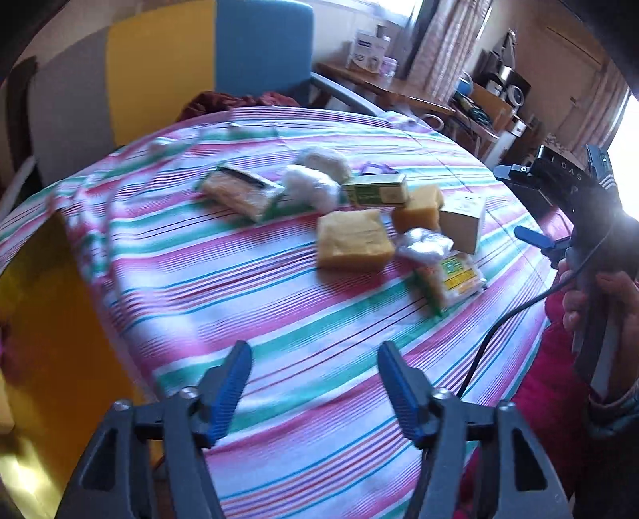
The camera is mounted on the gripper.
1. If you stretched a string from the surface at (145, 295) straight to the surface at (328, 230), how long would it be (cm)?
17.6 centimetres
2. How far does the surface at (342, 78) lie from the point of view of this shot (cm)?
80.2 centimetres
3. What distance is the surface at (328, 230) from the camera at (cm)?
23.0 centimetres
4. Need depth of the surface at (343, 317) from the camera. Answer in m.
0.209 metres
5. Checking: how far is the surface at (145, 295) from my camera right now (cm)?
17.3 centimetres
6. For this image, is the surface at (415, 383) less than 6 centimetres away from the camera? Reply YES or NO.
NO
